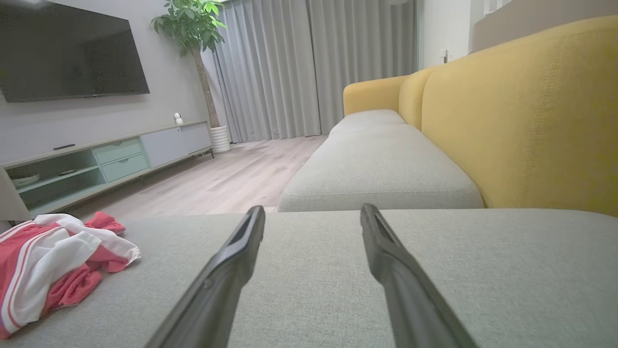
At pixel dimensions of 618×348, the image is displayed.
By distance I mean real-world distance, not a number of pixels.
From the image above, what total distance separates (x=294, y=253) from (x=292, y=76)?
3.834 m

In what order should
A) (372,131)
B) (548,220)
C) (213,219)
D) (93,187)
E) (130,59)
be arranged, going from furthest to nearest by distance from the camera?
1. (130,59)
2. (93,187)
3. (372,131)
4. (213,219)
5. (548,220)

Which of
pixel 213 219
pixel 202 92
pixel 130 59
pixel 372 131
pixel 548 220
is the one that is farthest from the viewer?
pixel 202 92

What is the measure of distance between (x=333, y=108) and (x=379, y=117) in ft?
5.896

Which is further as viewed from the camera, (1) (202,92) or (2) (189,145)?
(1) (202,92)

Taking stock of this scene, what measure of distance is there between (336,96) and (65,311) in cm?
379.8

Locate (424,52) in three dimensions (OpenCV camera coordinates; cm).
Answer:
(132.5, -161.1, 268.2)

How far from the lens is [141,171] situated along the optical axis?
86.29 inches

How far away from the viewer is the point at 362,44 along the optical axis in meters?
3.306

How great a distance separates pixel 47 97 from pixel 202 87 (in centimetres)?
187.2

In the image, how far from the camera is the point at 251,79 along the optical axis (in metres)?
3.824

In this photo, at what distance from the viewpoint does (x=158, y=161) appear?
7.732 ft

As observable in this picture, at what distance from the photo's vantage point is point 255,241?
0.305 feet

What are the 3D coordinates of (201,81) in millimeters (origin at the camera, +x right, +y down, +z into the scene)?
(-1499, -1543, 3276)

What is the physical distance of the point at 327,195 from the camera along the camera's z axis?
0.670 metres

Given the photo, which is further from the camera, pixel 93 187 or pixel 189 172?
pixel 189 172

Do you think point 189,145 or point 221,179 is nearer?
point 221,179

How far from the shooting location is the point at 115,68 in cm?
221.3

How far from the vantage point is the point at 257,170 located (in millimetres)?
2293

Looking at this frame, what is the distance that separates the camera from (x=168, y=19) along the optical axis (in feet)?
9.059

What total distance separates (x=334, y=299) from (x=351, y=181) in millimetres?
464

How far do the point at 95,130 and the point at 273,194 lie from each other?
1.854 metres

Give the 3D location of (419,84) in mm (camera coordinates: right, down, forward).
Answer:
(705, -688, 1499)
